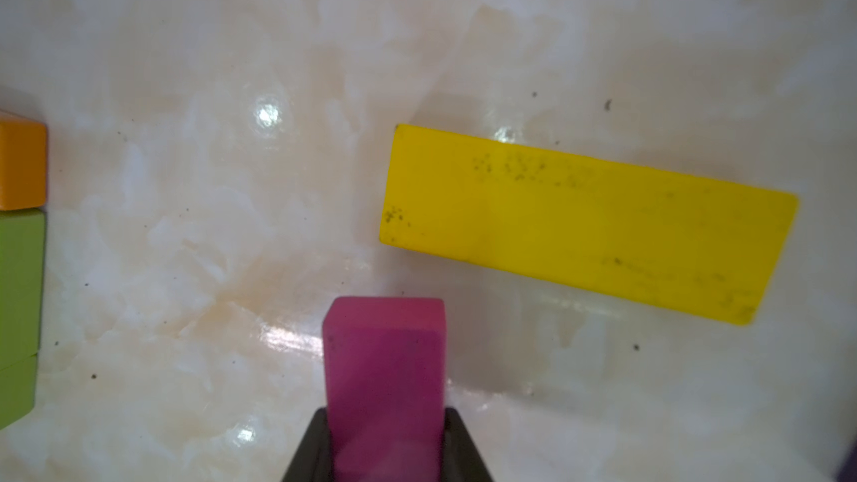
- what is distance between the yellow block at (649,235) and the magenta block at (385,335)
A) 4.7 inches B) 1.5 inches C) 2.6 inches
- C
- The yellow block at (649,235) — real length?
A) 3.7 inches B) 2.4 inches
- A
